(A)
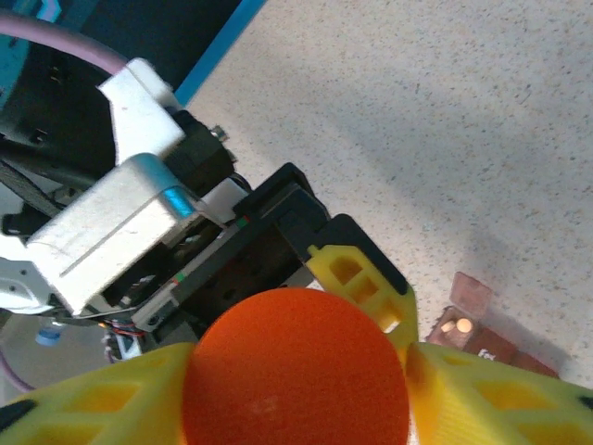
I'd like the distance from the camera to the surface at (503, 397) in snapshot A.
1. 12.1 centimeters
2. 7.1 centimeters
2. 7.1 centimeters
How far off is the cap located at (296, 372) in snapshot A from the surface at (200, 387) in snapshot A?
2.1 centimeters
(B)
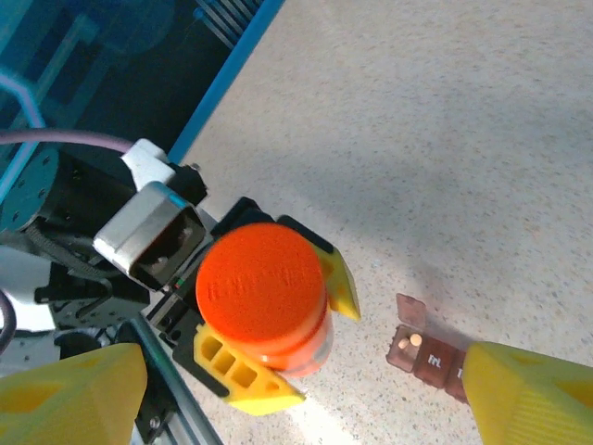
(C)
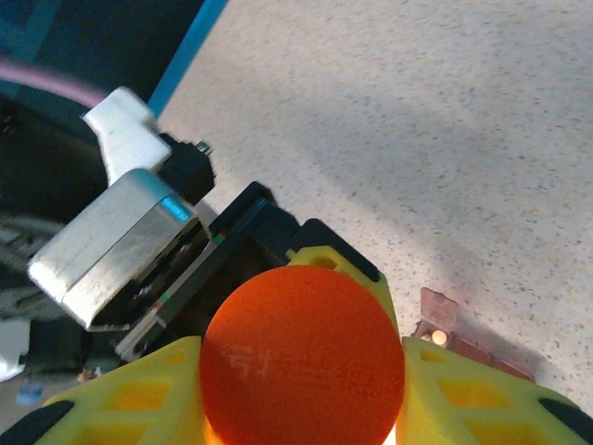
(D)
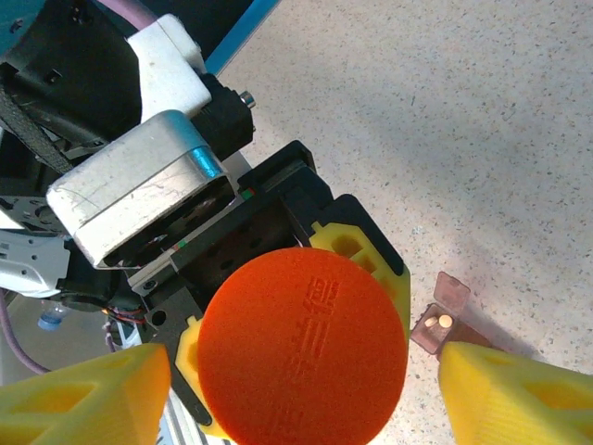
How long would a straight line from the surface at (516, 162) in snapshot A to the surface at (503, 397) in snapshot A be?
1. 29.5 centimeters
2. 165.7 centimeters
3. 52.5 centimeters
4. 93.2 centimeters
1. 29.5 centimeters
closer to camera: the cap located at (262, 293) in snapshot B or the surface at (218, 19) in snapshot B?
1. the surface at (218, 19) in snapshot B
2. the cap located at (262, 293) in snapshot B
2. the cap located at (262, 293) in snapshot B
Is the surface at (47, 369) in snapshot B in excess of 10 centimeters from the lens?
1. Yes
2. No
2. No
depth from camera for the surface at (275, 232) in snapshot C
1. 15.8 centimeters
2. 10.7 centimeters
1. 15.8 centimeters
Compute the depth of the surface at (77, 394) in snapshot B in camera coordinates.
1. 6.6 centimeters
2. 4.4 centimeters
1. 6.6 centimeters
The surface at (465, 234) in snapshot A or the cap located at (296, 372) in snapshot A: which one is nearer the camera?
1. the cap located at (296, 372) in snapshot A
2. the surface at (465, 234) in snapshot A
1. the cap located at (296, 372) in snapshot A
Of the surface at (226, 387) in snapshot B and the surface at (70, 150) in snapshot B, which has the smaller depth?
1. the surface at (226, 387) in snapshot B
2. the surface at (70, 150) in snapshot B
1. the surface at (226, 387) in snapshot B
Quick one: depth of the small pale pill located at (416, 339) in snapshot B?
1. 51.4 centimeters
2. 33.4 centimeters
2. 33.4 centimeters
